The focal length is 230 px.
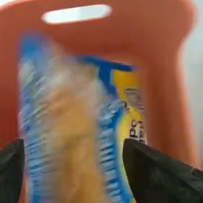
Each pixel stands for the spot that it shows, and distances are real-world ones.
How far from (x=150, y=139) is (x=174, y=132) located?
0.095 feet

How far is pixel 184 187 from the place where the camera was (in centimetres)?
7.0

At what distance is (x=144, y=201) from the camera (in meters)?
0.092

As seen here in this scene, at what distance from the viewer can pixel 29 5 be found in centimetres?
15.3

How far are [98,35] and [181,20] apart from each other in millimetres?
59

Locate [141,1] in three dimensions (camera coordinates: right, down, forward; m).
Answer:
(0.025, -0.065, 0.161)

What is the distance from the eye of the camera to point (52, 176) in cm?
12.6

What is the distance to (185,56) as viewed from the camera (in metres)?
0.227

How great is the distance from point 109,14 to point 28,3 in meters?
0.057

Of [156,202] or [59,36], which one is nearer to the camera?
[156,202]

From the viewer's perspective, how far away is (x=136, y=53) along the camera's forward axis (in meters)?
0.203

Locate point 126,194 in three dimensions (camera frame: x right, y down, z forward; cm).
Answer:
(1.5, 5.8, 14.8)

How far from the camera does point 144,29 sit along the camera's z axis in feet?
0.590

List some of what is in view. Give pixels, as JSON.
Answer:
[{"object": "blurred blue-yellow noodle packet", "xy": [71, 126]}]

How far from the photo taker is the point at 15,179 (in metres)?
0.083

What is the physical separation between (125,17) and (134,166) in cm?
11.4

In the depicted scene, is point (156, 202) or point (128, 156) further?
point (128, 156)

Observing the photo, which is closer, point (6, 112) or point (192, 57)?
point (6, 112)
